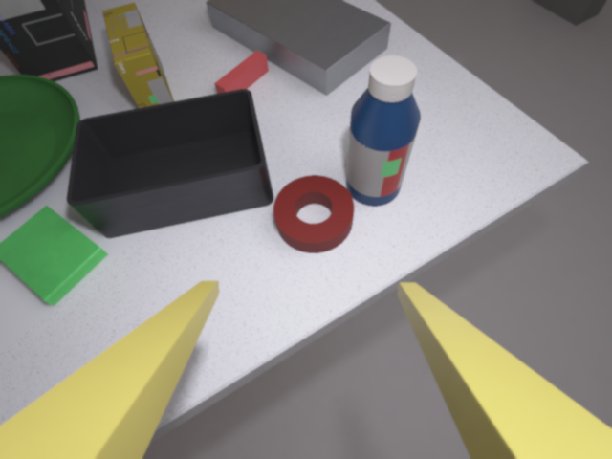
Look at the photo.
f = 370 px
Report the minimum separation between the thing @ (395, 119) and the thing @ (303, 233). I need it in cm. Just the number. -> 0.7
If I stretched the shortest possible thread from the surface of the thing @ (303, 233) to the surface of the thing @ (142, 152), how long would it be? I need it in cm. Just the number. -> 0.8
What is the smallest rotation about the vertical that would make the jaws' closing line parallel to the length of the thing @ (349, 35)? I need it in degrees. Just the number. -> 43
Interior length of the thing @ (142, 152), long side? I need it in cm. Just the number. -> 15.0
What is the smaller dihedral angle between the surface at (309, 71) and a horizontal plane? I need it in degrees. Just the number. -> 90
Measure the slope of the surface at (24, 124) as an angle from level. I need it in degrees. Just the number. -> 0
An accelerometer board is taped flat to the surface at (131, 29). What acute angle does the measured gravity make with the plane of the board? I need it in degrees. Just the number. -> 90
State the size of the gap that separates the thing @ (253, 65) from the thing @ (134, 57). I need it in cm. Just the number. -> 4.8
